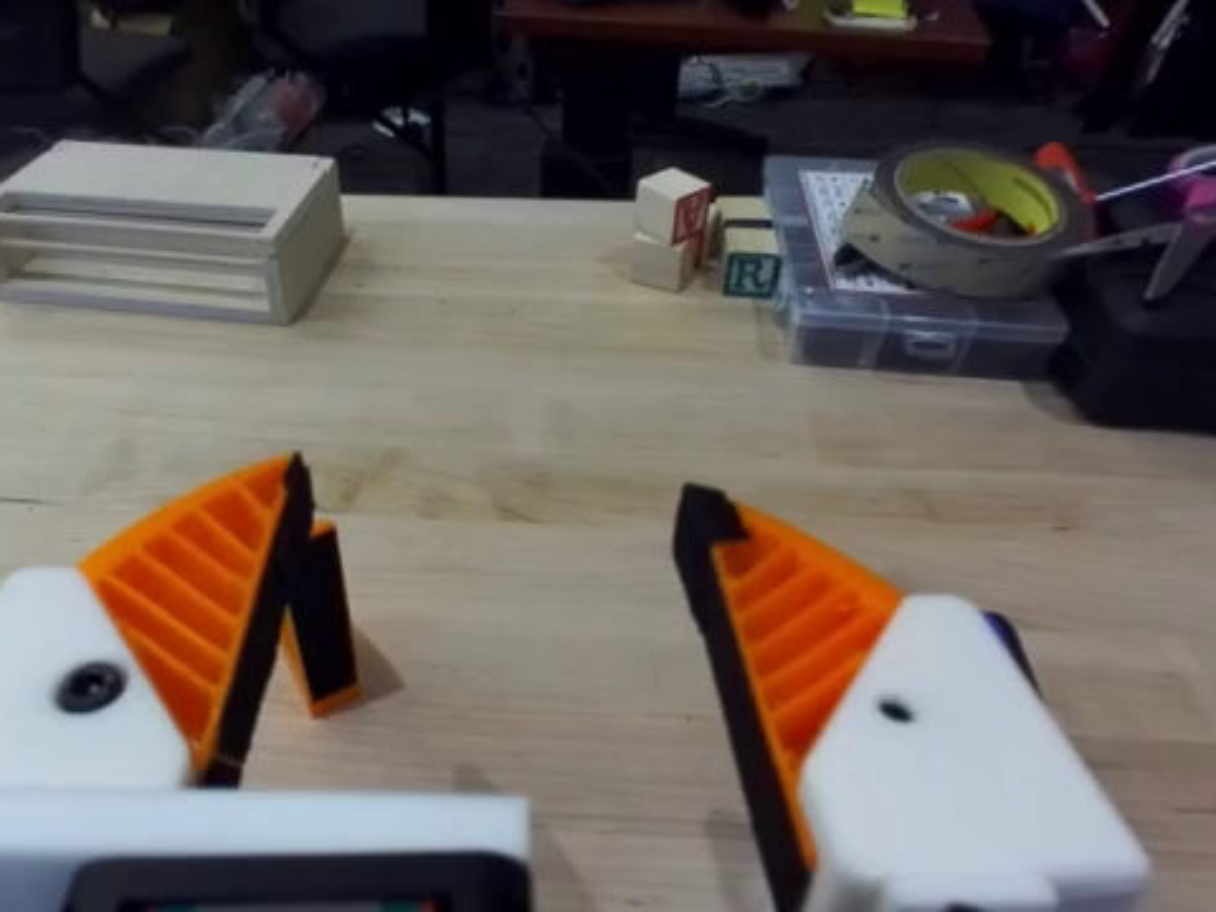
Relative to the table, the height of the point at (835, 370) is 0 centimetres.
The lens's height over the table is 28 centimetres.
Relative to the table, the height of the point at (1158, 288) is 7 centimetres.
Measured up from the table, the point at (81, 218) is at 4 centimetres.
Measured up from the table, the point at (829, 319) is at 3 centimetres.
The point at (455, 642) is 0 centimetres above the table.
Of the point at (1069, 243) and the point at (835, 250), the point at (835, 250) is lower.
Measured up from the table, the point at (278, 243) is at 5 centimetres.
